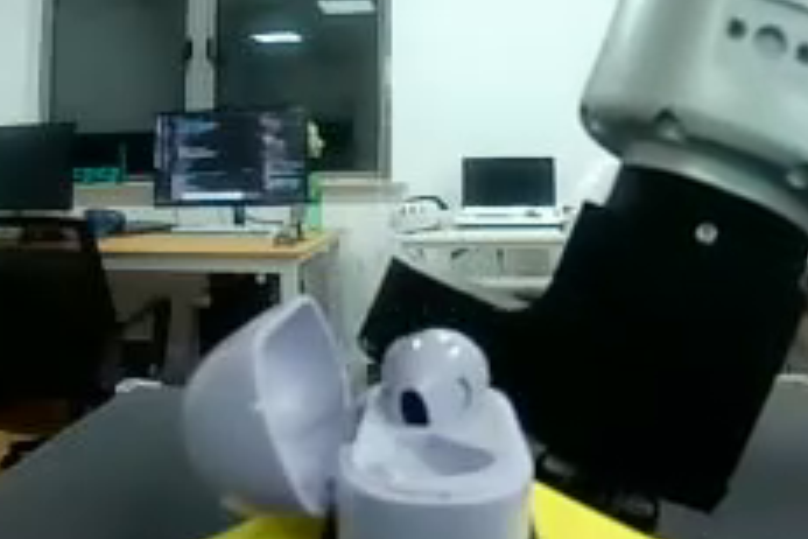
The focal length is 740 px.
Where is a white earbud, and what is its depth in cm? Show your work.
Location: (431, 372)
Endpoints: (384, 374), (488, 383)
Size in the image = sqrt((488 - 384)^2 + (383 - 374)^2) = 104 px
True size: about 1.5 cm
Distance = focal length * true size / size in the image = 740 * 1.5 / 104 = 10.7 cm
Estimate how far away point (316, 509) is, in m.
0.104
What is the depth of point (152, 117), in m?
3.036
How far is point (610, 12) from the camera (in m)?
2.825
